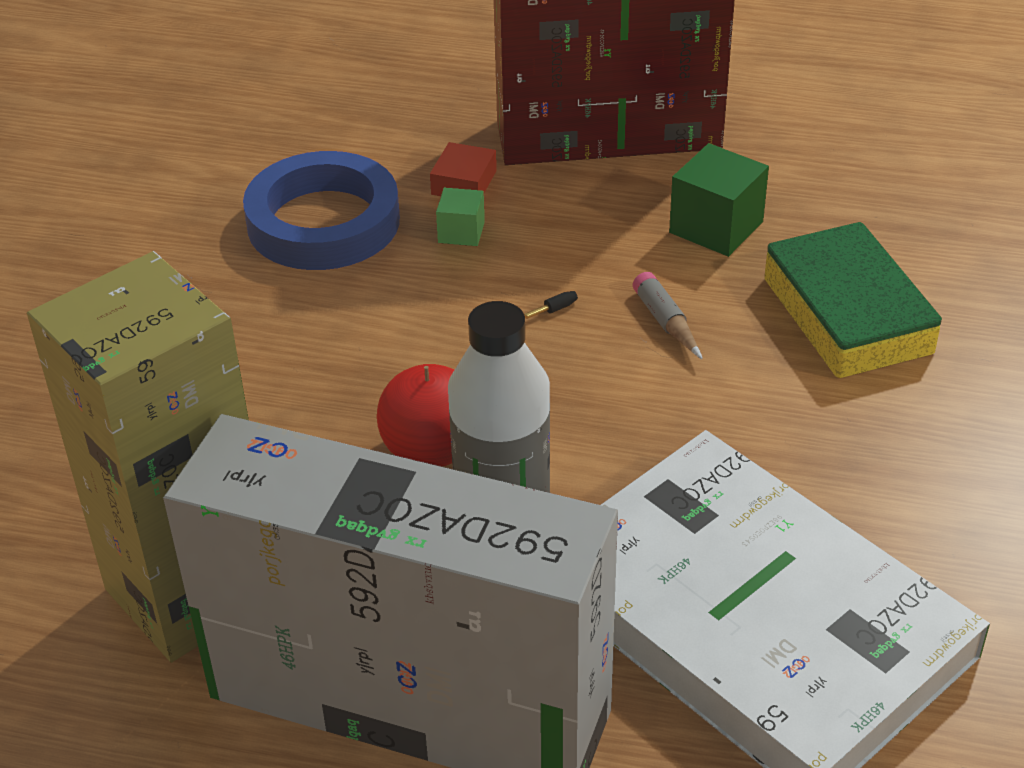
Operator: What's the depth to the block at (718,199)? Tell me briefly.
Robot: Looks like 113.1 cm.
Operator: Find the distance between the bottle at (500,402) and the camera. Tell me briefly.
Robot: 88.0 cm, roughly.
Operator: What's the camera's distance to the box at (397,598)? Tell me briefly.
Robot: About 77.1 cm.
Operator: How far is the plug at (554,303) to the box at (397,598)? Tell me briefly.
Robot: 38.0 cm
